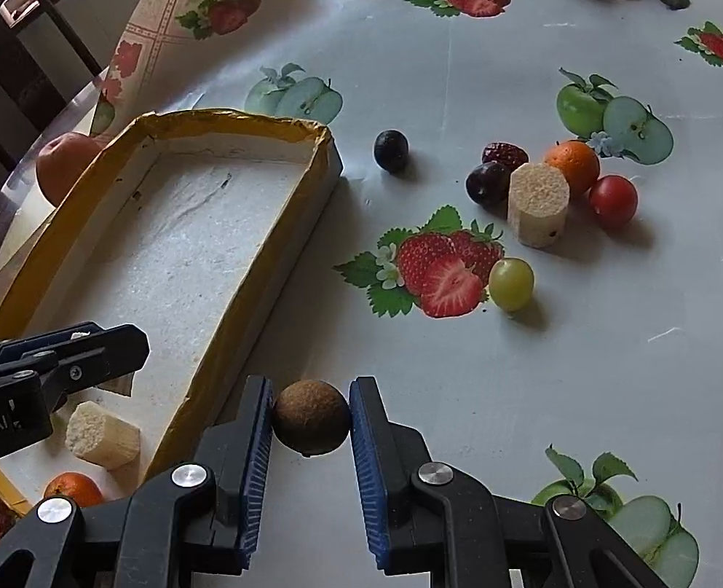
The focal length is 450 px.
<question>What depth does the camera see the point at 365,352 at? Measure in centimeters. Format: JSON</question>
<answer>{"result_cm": 23.2}</answer>
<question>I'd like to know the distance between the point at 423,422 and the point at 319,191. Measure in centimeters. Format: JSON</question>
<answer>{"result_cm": 14.8}</answer>
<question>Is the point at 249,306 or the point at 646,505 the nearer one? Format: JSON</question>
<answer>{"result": "point at 646,505"}</answer>
